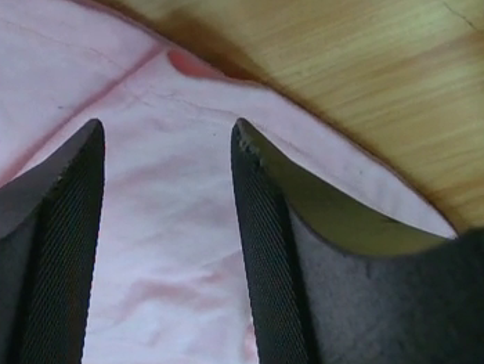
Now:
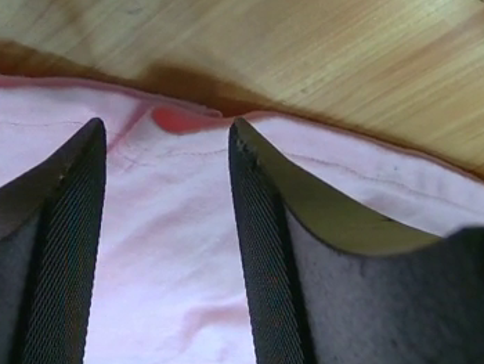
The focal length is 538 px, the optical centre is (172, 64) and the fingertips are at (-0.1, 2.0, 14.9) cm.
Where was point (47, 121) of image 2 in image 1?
[71, 40]
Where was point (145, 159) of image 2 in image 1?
[148, 98]
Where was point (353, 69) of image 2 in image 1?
[346, 63]
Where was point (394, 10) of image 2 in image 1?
[395, 13]
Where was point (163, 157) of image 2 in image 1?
[165, 99]
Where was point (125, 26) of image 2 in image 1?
out of view
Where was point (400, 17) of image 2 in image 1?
[398, 21]
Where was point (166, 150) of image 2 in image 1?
[170, 91]
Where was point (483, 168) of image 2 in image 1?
[436, 195]
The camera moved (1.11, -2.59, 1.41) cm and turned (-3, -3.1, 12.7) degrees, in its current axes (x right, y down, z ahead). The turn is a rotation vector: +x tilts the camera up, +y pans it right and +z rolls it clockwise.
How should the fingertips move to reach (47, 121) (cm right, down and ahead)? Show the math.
Same point in image 1: (71, 40)
Lens distortion: small
With the camera's turn undone = (71, 40) rotated by (3, 3.1, -12.7) degrees = (95, 32)
Disparity in y = 32 − 121 = -89 px
Pixels from centre = 32 − 64 = -32 px
Depth = (focal length × move down − pixels from centre × move ahead) ÷ disparity = (538 × (-2.59) − (-32) × 1.41) ÷ (-89) = (-1393.42 − (-45.12)) ÷ (-89) = -1348.3 ÷ (-89) = 15.1 cm
Right of the camera = (x − centre x) × depth ÷ focal length = (47 − 172) × 15.1 ÷ 538 = -3.5 cm
Down from the camera = (y − centre y) × depth ÷ focal length = (121 − 64) × 15.1 ÷ 538 = 1.6 cm
Offset = (right, down, depth) − fingertips = (-3.5, 1.6, 15.1) − (-0.1, 2.0, 14.9) = (-3.4, -0.4, 0.2) cm
Between the fingers? maybe
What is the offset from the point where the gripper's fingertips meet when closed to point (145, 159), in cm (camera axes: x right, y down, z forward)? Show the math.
Same point in image 1: (148, 98)
Lens distortion: small
With the camera's turn undone = (148, 98) rotated by (3, 3.1, -12.7) degrees = (182, 71)
Disparity in y = 71 − 159 = -88 px
Pixels from centre = 71 − 64 = 7 px
Depth = (focal length × move down − pixels from centre × move ahead) ÷ disparity = (538 × (-2.59) − 7 × 1.41) ÷ (-88) = (-1393.42 − 9.87) ÷ (-88) = -1403.29 ÷ (-88) = 15.9 cm
Right of the camera = (x − centre x) × depth ÷ focal length = (145 − 172) × 15.9 ÷ 538 = -0.8 cm
Down from the camera = (y − centre y) × depth ÷ focal length = (159 − 64) × 15.9 ÷ 538 = 2.8 cm
Offset = (right, down, depth) − fingertips = (-0.8, 2.8, 15.9) − (-0.1, 2.0, 14.9) = (-0.7, 0.8, 1.0) cm
Between the fingers? maybe
